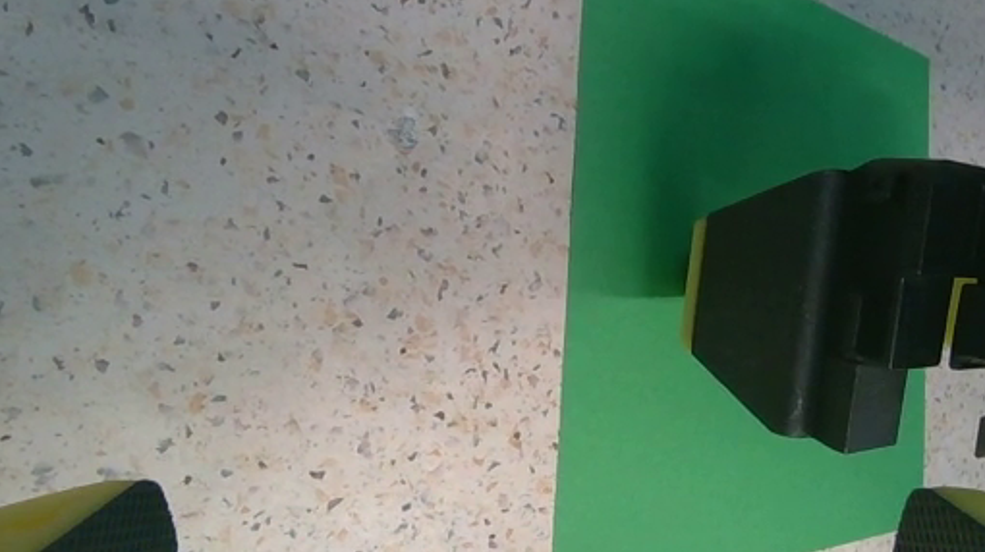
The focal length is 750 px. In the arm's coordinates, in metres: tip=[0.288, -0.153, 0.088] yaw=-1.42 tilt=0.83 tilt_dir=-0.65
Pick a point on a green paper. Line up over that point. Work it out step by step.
Green paper: pixel (725, 87)
Spot straight below the gripper: (298, 430)
Gap right in the image ≈ 0.137 m
Gap up in the image ≈ 0.095 m
Image right, in the arm's axes = (cos(yaw), sin(yaw)) = (cos(-1.42), sin(-1.42)) = (0.150, -0.989)
Image up, in the arm's axes = (-sin(yaw), cos(yaw)) = (0.989, 0.150)
Move = gap right · image right + gap up · image up = 0.137 · (0.150, -0.989) + 0.095 · (0.989, 0.150) = (0.115, -0.121) m
Goal = tip + move = (0.288, -0.153) + (0.115, -0.121) = (0.403, -0.274) m
Length of the move = √(0.115² + (-0.121)²) = 0.167 m
Lined up already (within 0.02 m)? 0.167 ≥ 0.02, so no
